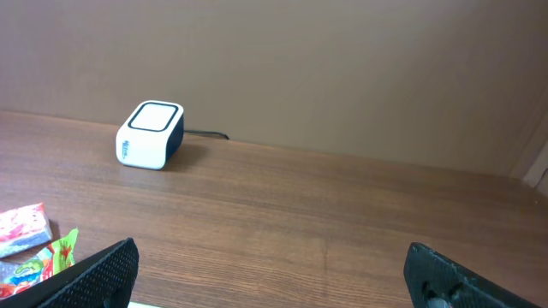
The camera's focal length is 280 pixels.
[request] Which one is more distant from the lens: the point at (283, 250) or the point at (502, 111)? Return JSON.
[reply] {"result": "point at (502, 111)"}
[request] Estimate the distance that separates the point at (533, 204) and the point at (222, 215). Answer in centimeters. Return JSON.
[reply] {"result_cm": 58.4}
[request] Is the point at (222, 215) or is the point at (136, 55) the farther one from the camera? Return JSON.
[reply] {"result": "point at (136, 55)"}
